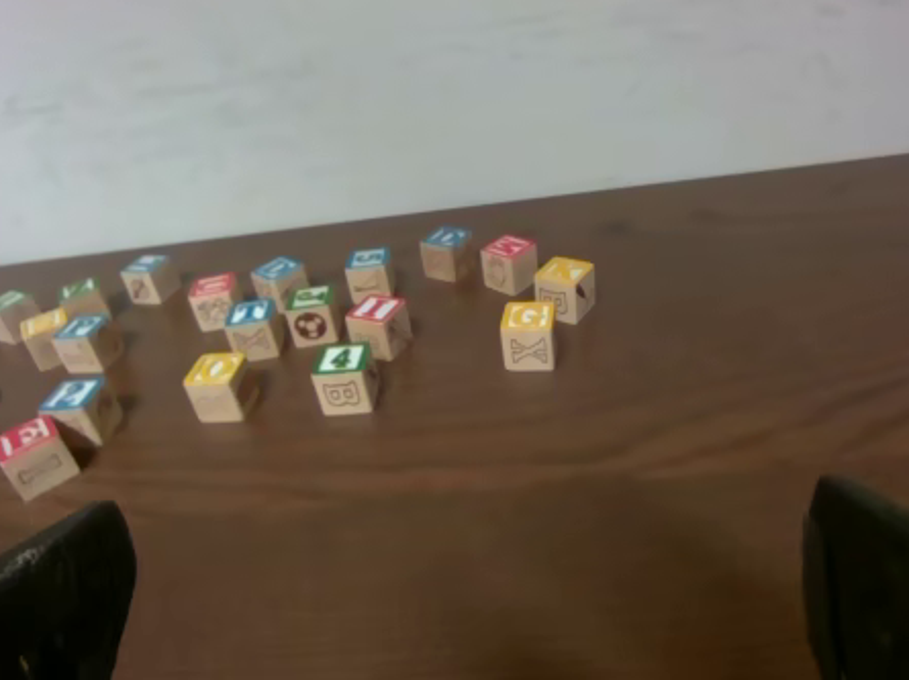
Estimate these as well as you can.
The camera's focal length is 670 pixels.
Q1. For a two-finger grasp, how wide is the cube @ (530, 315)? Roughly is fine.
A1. about 0.03 meters

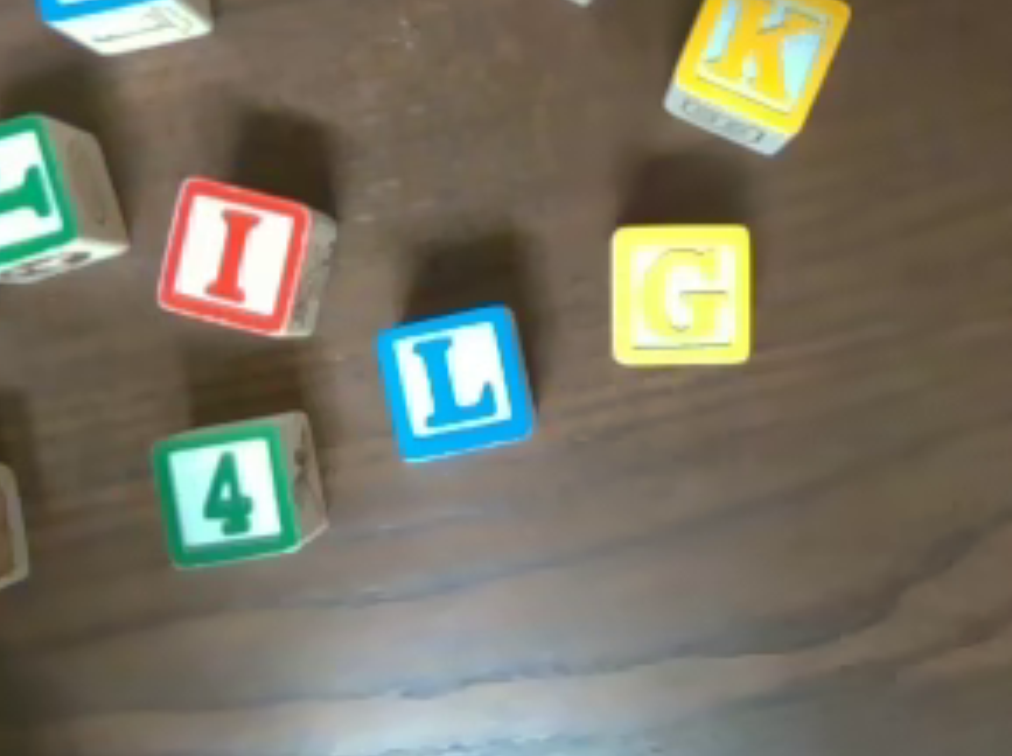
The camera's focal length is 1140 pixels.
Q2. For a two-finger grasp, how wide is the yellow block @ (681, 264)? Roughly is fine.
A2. about 0.03 meters

